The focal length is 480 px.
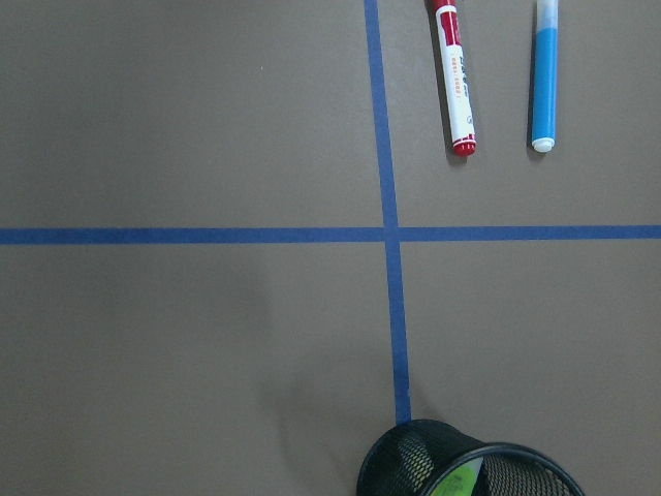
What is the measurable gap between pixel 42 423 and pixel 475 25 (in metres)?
0.394

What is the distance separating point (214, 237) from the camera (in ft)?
0.984

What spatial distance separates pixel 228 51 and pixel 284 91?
0.155 feet

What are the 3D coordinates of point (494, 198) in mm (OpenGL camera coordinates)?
(115, 33, -336)

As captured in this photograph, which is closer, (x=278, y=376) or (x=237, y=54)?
(x=278, y=376)

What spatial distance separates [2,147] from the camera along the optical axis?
29.1 cm

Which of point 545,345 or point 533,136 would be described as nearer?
point 545,345

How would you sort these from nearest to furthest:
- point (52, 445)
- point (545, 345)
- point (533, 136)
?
point (52, 445), point (545, 345), point (533, 136)

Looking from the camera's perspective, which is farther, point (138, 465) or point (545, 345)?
point (545, 345)

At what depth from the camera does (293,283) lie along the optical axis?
0.990ft

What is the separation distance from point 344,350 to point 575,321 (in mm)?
163

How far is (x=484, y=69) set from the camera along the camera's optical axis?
0.357m

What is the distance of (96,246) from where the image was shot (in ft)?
0.944

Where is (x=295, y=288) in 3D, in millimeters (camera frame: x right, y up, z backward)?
(-22, -27, -301)

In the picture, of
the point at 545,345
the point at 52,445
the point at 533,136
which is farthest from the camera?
the point at 533,136

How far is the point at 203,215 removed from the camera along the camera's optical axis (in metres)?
0.302

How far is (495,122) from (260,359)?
0.236 meters

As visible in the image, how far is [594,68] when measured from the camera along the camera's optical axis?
37.3 centimetres

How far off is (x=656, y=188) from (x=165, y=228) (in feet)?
1.168

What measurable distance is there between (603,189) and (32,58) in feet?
1.326

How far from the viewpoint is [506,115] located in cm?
35.2

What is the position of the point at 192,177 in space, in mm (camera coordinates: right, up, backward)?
(-89, 44, -305)

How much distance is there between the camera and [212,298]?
0.959 feet
